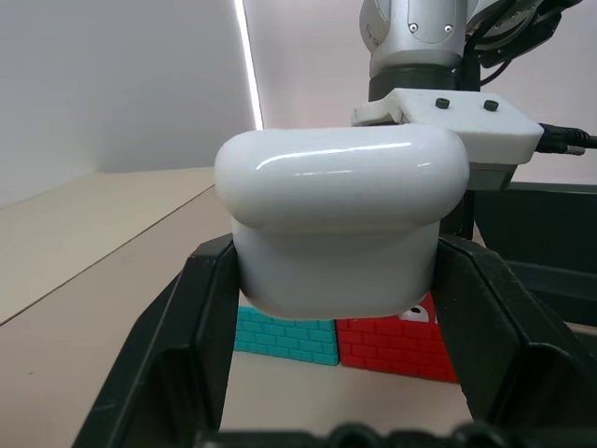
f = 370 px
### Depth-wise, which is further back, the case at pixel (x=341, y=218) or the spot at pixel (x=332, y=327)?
The spot at pixel (x=332, y=327)

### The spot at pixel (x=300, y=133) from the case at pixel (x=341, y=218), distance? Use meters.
~0.019 m

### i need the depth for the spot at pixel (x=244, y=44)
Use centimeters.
~100.2 cm

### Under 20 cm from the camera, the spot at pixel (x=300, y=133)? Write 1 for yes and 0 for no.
1

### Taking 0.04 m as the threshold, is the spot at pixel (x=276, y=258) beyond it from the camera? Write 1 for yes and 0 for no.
1

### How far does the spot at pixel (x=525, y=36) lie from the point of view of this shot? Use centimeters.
~22.1 cm

